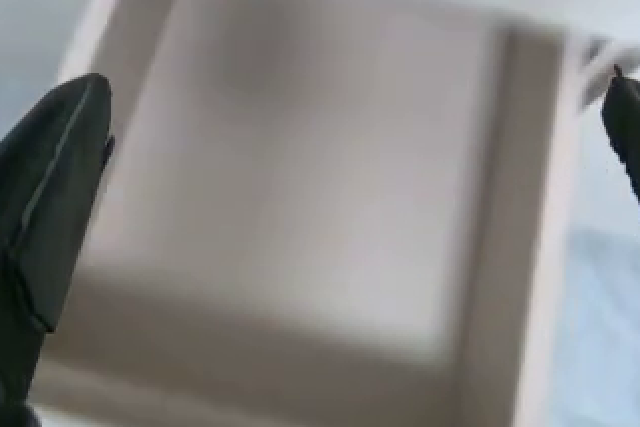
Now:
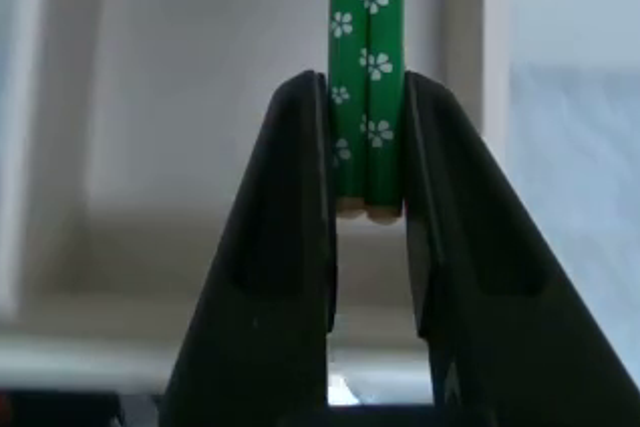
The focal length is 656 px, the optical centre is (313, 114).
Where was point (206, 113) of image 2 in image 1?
[231, 192]
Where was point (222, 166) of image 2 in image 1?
[235, 252]
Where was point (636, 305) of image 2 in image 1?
out of view
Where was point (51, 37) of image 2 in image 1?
[101, 72]
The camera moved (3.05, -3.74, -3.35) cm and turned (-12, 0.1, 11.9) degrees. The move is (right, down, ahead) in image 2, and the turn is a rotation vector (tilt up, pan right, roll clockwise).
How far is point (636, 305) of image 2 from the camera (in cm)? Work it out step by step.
In image 1: out of view, so can't triangulate
Depth by eye ≈ 96.6 cm
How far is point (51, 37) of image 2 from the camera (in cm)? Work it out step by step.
In image 1: (101, 72)
Lens distortion: small
Without the rotation = (101, 72) rotated by (12, -0.1, -11.9) degrees = (75, -22)
Parallax in y = -22 − 37 = -59 px
Pixels from centre = -22 − 114 = -136 px
Depth = (focal length × move down − pixels from centre × move ahead) / parallax = (656 × (-3.74) − (-136) × (-3.35)) / (-59) = (-2453.44 − 455.6) / (-59) = -2909.04 / (-59) = 49.3 cm
